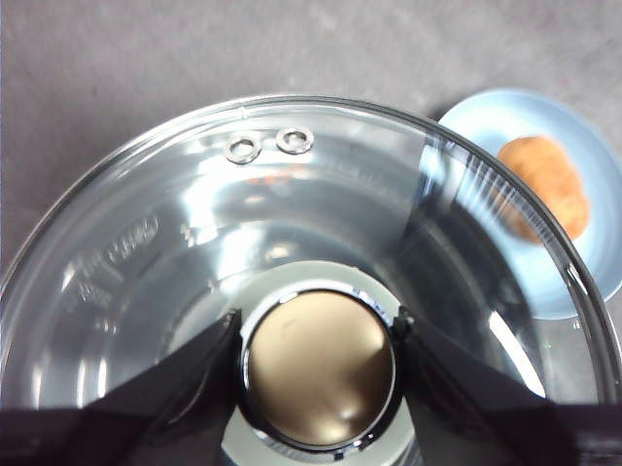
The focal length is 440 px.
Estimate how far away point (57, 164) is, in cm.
32.5
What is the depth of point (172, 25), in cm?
37.5
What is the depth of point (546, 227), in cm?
16.8
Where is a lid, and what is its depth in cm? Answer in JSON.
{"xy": [195, 225], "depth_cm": 17.4}
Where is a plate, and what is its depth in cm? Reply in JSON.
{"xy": [496, 116], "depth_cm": 39.8}
